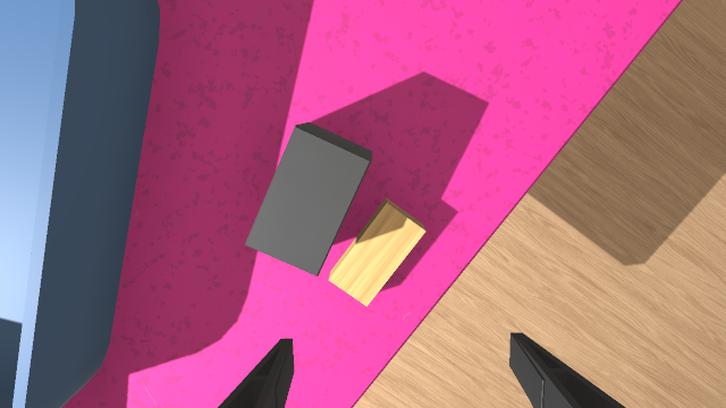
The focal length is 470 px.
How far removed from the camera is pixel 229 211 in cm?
27.9

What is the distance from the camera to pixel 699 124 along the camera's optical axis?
103.1 cm

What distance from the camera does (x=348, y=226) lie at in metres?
0.28

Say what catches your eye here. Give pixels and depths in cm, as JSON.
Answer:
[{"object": "box", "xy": [309, 197], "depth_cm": 22.4}, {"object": "block", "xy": [377, 252], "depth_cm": 26.5}]

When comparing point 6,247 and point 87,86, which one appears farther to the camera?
point 6,247

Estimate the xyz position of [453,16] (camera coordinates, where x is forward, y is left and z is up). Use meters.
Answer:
(0.255, -0.049, 0.102)

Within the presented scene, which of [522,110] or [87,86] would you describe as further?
[522,110]

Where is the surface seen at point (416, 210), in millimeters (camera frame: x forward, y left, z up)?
(276, -32, -4)

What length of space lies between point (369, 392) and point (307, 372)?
0.95 m

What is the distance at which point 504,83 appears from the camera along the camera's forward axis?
10.28 inches

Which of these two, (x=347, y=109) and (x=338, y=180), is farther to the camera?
(x=347, y=109)

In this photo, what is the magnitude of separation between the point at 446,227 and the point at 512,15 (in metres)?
0.12

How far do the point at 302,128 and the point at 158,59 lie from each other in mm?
107

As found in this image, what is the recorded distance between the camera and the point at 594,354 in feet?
3.76

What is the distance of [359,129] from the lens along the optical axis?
26.8 centimetres

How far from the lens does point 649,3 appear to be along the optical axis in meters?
0.25

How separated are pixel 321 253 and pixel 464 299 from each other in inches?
37.62

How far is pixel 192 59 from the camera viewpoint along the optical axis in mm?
262
